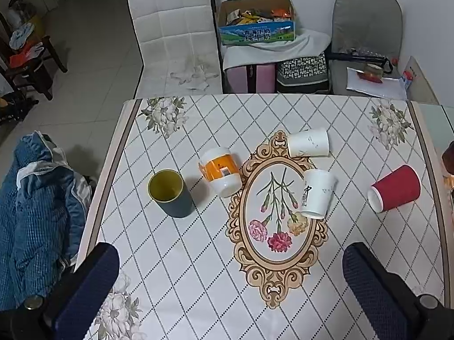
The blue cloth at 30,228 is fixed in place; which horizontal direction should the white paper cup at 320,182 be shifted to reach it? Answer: Left
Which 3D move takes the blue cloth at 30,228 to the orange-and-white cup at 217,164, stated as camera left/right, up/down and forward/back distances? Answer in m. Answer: Right by 0.72 m, then up by 0.24 m, then back by 0.25 m
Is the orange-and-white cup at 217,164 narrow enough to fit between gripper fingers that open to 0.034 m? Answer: No
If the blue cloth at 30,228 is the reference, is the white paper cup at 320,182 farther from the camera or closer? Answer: Closer
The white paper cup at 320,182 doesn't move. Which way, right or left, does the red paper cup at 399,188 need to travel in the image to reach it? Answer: Left
